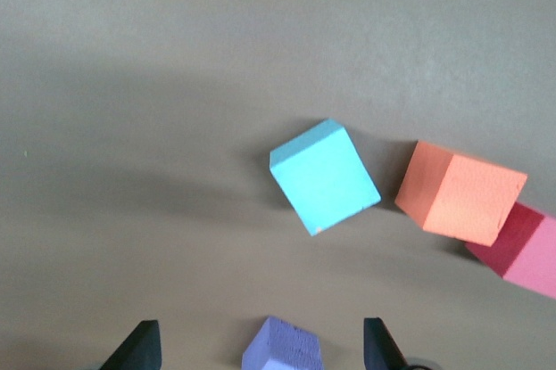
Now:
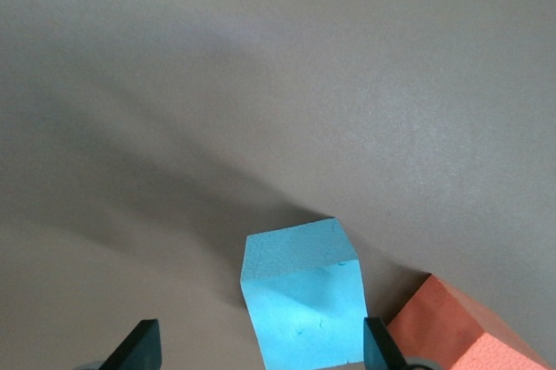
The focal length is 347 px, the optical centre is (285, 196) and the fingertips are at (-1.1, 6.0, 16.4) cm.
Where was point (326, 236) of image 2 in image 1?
[323, 128]
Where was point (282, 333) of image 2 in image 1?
[310, 197]
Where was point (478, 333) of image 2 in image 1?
[450, 157]
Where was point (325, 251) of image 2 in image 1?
[323, 133]
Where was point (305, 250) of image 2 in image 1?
[310, 138]
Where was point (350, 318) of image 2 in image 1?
[353, 172]
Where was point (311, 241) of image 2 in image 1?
[313, 133]
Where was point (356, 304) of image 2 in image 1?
[354, 160]
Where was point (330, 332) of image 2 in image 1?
[343, 187]
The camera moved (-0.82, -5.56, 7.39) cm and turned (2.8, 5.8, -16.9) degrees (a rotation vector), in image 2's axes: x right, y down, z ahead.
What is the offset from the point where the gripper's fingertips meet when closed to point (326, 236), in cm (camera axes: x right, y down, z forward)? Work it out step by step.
In image 1: (323, 128)
Lens distortion: small
Without the rotation = (323, 128) rotated by (-2.8, -5.8, 16.9) degrees = (303, 154)
Shift in y = 154 - 236 = -82 px
Pixels from centre = 154 - 196 = -42 px
Depth = (focal length * move down - pixels from centre * move ahead) / shift = (347 * (-5.56) - (-42) * 7.39) / (-82) = (-1929.32 - (-310.38)) / (-82) = -1618.94 / (-82) = 19.7 cm
Right of the camera = (x - centre x) * depth / focal length = (326 - 285) * 19.7 / 347 = 2.3 cm
Down from the camera = (y - centre y) * depth / focal length = (236 - 196) * 19.7 / 347 = 2.3 cm
Offset = (right, down, depth) - fingertips = (2.3, 2.3, 19.7) - (-1.1, 6.0, 16.4) = (3.4, -3.7, 3.3) cm
Would the fingertips close on that exact spot? no
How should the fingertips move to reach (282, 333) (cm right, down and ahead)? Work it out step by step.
In image 1: (310, 197)
Lens distortion: small
Without the rotation = (310, 197) rotated by (-2.8, -5.8, 16.9) degrees = (271, 216)
Shift in y = 216 - 333 = -117 px
Pixels from centre = 216 - 196 = 20 px
Depth = (focal length * move down - pixels from centre * move ahead) / shift = (347 * (-5.56) - 20 * 7.39) / (-117) = (-1929.32 - 147.8) / (-117) = -2077.12 / (-117) = 17.8 cm
Right of the camera = (x - centre x) * depth / focal length = (282 - 285) * 17.8 / 347 = -0.2 cm
Down from the camera = (y - centre y) * depth / focal length = (333 - 196) * 17.8 / 347 = 7.0 cm
Offset = (right, down, depth) - fingertips = (-0.2, 7.0, 17.8) - (-1.1, 6.0, 16.4) = (0.9, 1.0, 1.4) cm
Would the fingertips close on that exact spot? maybe
